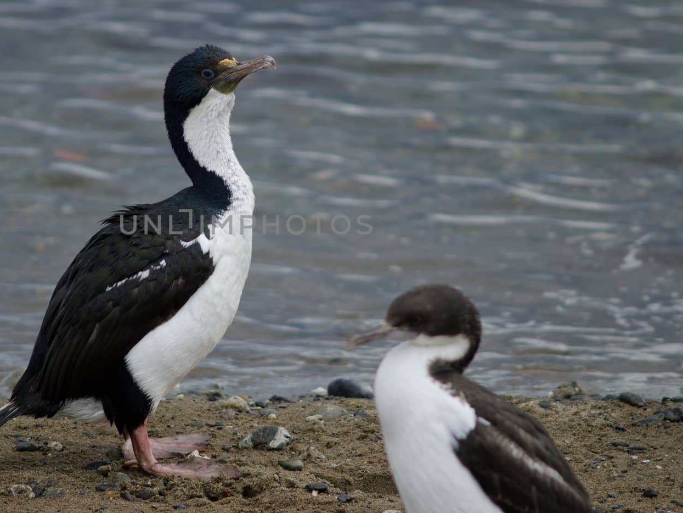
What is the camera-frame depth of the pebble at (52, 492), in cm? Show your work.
Edges: (42, 492), (66, 493)
Physical size parallel to the image plane: about 11.6 cm
Apparent size = sqrt((66 - 42)^2 + (493 - 492)^2) = 24 px
Focal length: about 2100 px
Depth = focal length * physical size / apparent size = 2100 * 11.6 / 24 = 1015.0 cm
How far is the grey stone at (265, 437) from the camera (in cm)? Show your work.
Edges: (243, 438), (293, 438)
Physical size parallel to the image plane: about 27.5 cm
Apparent size = 293 - 243 = 50 px
Depth = focal length * physical size / apparent size = 2100 * 27.5 / 50 = 1155.0 cm
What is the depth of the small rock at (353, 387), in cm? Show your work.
Edges: (326, 387), (372, 392)
Physical size parallel to the image plane: about 29.6 cm
Apparent size = sqrt((372 - 326)^2 + (392 - 387)^2) = 46 px
Depth = focal length * physical size / apparent size = 2100 * 29.6 / 46 = 1351.3 cm
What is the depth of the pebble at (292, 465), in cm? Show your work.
Edges: (278, 464), (303, 464)
Physical size parallel to the image plane: about 12.8 cm
Apparent size = 303 - 278 = 25 px
Depth = focal length * physical size / apparent size = 2100 * 12.8 / 25 = 1075.2 cm
